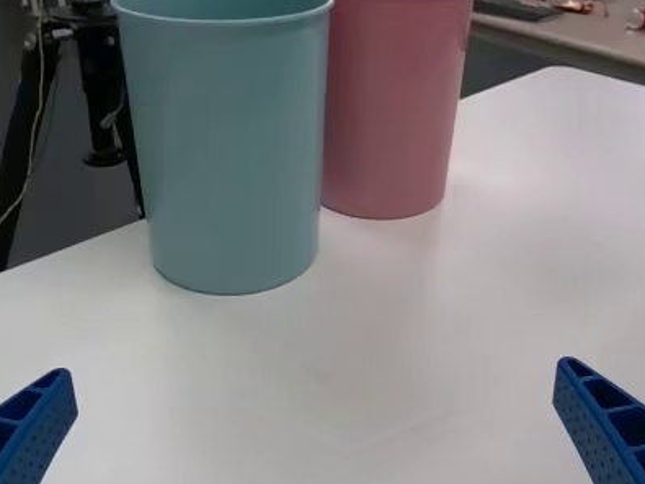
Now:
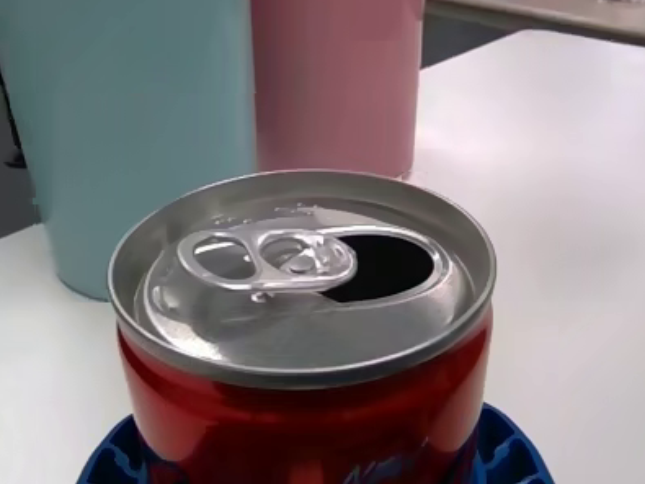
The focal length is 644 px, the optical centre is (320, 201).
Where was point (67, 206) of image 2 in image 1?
[175, 217]
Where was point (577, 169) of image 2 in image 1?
[586, 205]
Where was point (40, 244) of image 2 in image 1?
[141, 239]
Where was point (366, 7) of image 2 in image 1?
[417, 66]
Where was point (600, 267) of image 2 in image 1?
[596, 292]
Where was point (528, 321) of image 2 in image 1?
[532, 332]
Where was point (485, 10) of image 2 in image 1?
[519, 35]
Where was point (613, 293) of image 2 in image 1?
[604, 314]
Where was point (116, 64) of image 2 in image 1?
[228, 115]
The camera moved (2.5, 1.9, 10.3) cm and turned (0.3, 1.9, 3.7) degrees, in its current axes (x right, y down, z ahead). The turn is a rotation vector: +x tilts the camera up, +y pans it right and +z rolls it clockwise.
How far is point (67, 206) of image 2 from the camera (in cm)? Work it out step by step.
Same point in image 1: (175, 217)
Lens distortion: small
Corrected for the turn = (175, 217) rotated by (-0.3, -1.9, -3.7) degrees = (154, 231)
Disparity in x = 154 − 67 = 87 px
Pixels from centre = 154 − 320 = -166 px
Depth = (focal length × move right − pixels from centre × move ahead) / disparity = (644 × 2.5 − (-166) × 10.3) / 87 = (1610 − (-1709.8)) / 87 = 3319.8 / 87 = 38.2 cm
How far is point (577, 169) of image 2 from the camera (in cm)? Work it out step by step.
Same point in image 1: (586, 205)
Lens distortion: small
Corrected for the turn = (586, 205) rotated by (-0.3, -1.9, -3.7) degrees = (561, 192)
Disparity in y = 192 − 169 = 23 px
Pixels from centre = 192 − 201 = -9 px
Depth = (focal length × move down − pixels from centre × move ahead) / disparity = (644 × 1.9 − (-9) × 10.3) / 23 = (1223.6 − (-92.7)) / 23 = 1316.3 / 23 = 57.2 cm
